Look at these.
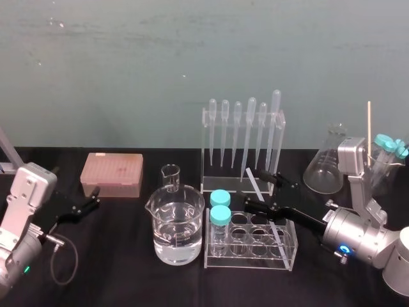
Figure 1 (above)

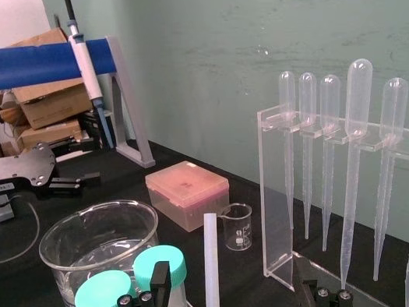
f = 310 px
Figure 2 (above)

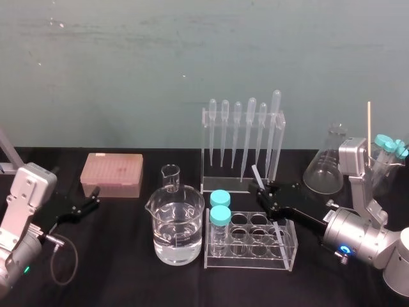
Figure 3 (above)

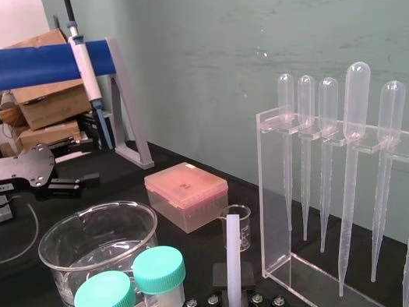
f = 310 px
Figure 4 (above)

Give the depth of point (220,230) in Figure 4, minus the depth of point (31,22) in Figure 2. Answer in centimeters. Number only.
-189.4
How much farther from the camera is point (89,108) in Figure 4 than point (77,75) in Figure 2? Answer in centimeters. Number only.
125.5
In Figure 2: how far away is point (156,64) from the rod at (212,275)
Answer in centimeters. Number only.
119.6
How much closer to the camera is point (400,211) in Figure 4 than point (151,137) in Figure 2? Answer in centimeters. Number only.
91.3
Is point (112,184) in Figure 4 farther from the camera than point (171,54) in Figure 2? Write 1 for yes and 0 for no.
0
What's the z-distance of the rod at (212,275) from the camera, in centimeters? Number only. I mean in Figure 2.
14.9
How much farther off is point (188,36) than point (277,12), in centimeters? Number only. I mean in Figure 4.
30.1
